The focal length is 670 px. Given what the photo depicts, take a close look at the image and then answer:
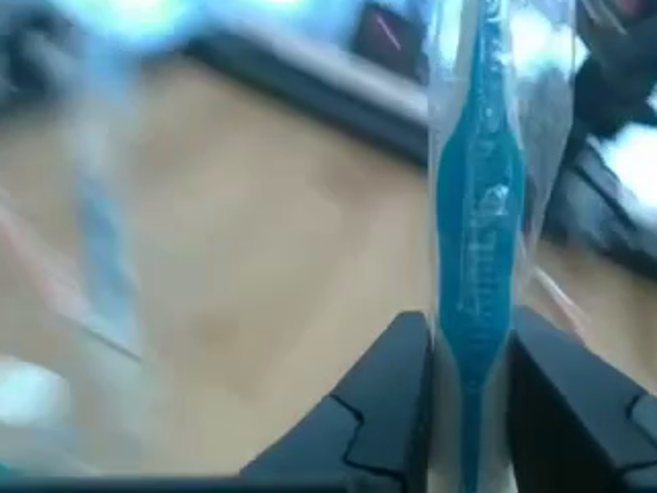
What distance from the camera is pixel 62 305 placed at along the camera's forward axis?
1.205 feet

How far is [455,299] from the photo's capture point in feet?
0.293

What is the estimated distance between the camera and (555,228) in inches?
22.57

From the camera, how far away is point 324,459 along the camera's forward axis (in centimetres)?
6.2

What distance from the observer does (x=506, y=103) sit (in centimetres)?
8.4

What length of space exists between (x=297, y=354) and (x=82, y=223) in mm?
157

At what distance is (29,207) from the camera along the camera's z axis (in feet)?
1.384

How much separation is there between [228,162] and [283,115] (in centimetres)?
11.0

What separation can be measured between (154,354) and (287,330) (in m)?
0.077

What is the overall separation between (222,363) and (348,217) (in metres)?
0.183

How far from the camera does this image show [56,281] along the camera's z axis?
380 mm

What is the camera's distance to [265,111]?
0.612 meters

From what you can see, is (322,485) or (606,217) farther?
(606,217)

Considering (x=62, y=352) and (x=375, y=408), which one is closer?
(x=375, y=408)

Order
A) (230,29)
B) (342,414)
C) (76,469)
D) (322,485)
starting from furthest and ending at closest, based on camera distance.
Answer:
(230,29), (76,469), (342,414), (322,485)

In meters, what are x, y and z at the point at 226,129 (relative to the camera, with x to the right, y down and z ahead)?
(-0.083, -0.098, 0.563)

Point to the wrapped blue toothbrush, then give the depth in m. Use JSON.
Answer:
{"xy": [477, 228], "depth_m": 0.087}

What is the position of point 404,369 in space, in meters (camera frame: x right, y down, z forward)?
(0.009, 0.015, 0.082)
